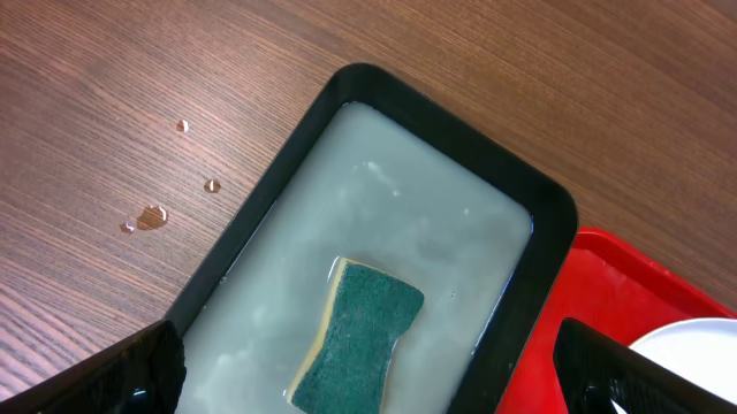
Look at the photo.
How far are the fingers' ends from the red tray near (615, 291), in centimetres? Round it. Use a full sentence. Measured at the fingertips, my distance to the red tray near (615, 291) is 27 cm.
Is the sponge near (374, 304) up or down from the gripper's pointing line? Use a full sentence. To aim directly at the sponge near (374, 304), the end effector must shift, in its own frame, down.
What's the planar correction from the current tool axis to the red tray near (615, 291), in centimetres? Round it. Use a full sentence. To line the gripper up with the red tray near (615, 291) in its own frame, it should move 19 cm right and 11 cm down.
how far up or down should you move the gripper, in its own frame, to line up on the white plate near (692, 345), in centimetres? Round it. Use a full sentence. The TCP, moving up or down in the gripper's frame to center on the white plate near (692, 345), needs to go 14 cm down.
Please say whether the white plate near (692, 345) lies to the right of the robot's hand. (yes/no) yes
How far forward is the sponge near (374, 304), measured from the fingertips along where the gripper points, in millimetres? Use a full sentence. Ignoring sideways offset, the sponge near (374, 304) is ahead of the fingertips along the approach axis by 106 mm.
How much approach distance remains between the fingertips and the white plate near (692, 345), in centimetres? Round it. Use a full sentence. The remaining forward travel before the fingers are even with the white plate near (692, 345) is 14 cm.
